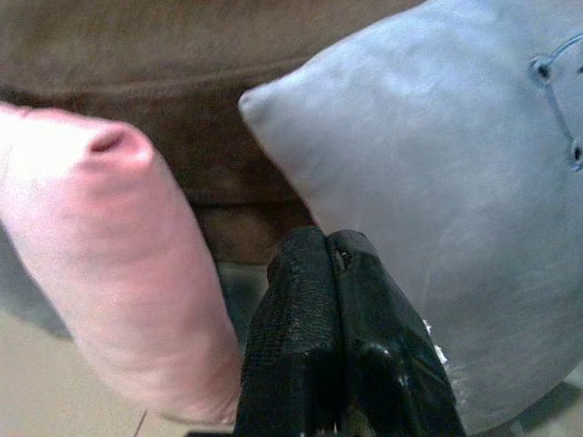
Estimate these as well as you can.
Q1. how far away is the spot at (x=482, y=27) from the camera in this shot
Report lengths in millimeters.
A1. About 211 mm.

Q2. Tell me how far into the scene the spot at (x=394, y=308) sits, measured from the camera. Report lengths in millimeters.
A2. It's about 63 mm away.

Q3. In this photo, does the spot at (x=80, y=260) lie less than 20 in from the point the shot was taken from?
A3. Yes

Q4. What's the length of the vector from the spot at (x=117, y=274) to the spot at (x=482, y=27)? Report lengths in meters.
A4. Just about 0.286 m.

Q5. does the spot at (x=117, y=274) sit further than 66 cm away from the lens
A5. No

